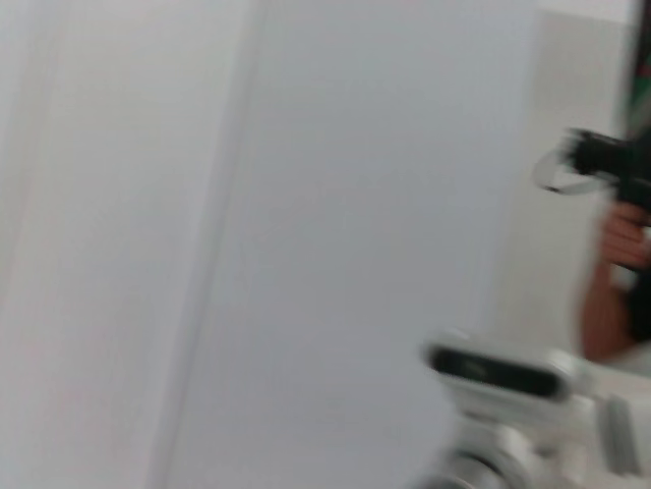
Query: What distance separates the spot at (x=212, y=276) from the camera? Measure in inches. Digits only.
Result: 31.9
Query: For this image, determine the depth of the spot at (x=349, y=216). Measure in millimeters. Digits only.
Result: 809
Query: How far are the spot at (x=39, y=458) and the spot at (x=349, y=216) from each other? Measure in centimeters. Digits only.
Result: 44.6
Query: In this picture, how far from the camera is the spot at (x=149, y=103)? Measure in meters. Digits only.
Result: 0.622
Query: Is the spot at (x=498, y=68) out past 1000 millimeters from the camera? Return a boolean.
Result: False
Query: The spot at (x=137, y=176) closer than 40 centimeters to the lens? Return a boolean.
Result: False
